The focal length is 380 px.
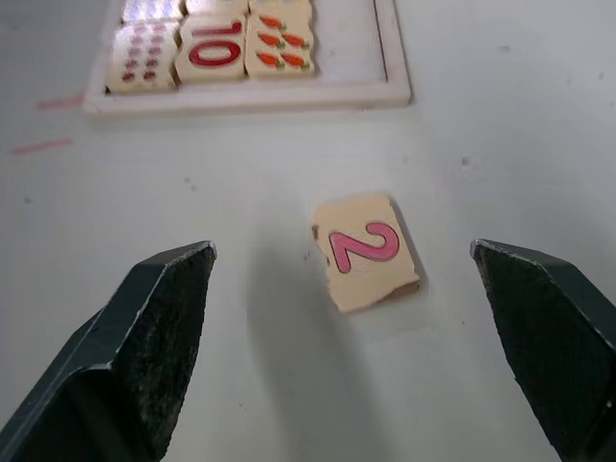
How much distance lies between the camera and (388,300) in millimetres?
113

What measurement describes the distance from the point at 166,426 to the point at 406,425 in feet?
0.207

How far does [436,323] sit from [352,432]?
0.038m

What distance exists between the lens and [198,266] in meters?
0.092

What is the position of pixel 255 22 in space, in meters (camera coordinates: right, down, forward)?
(-0.022, -0.088, 0.159)

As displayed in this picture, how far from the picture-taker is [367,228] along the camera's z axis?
0.401ft

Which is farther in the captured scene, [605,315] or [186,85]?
[186,85]

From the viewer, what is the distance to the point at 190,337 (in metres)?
0.082

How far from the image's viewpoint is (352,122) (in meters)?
0.141

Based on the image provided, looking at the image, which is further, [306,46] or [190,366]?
[306,46]

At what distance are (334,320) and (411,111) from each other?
3.31 inches

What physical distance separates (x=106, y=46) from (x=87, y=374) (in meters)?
0.157

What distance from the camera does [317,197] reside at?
0.129 m

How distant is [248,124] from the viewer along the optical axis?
0.143 meters

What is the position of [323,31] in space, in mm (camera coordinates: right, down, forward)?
(7, -85, 159)

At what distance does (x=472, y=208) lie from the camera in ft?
0.409

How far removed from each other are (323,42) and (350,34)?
0.013 meters

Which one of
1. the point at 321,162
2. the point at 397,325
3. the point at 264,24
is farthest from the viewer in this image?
the point at 264,24

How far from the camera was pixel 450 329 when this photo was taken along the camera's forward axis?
10.9 cm

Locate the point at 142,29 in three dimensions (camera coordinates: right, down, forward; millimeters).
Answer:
(-71, -87, 160)

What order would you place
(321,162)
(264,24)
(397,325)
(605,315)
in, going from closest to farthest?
(605,315), (397,325), (321,162), (264,24)

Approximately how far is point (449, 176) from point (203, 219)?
86 mm

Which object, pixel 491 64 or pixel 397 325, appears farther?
pixel 491 64
